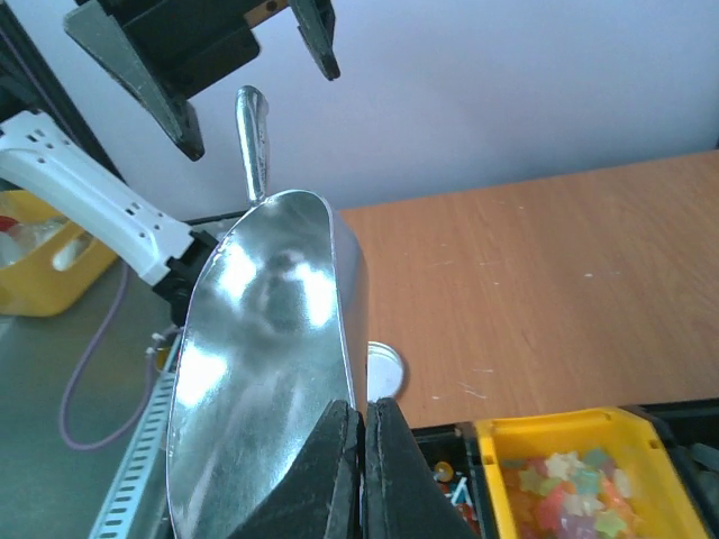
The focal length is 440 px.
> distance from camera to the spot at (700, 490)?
277 mm.
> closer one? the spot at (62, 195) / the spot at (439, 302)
That's the spot at (62, 195).
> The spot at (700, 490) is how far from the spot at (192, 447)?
About 317 mm.
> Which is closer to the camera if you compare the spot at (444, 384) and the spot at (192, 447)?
The spot at (192, 447) is nearer.
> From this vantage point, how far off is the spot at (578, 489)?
It's about 350 mm away.
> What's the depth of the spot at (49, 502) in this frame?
I'd say 459 mm.
